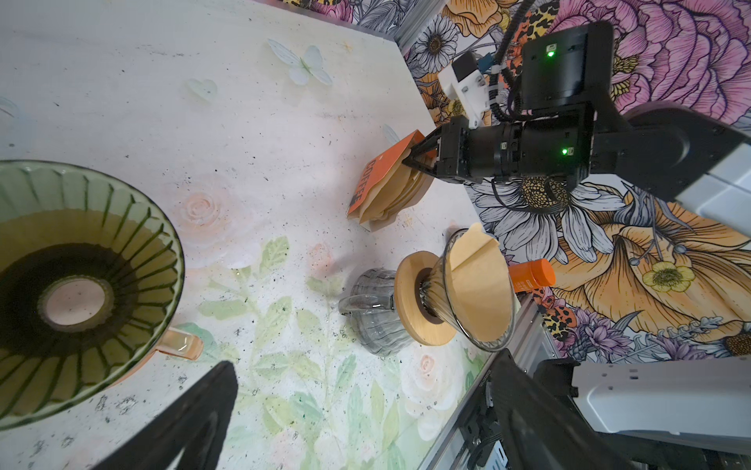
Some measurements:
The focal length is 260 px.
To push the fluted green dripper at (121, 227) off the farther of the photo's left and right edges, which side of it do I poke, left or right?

left

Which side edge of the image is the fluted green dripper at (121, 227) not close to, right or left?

right

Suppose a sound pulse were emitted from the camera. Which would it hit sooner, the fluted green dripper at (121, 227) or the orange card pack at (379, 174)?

the fluted green dripper

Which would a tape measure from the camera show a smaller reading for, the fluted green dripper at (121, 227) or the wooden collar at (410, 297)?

the fluted green dripper

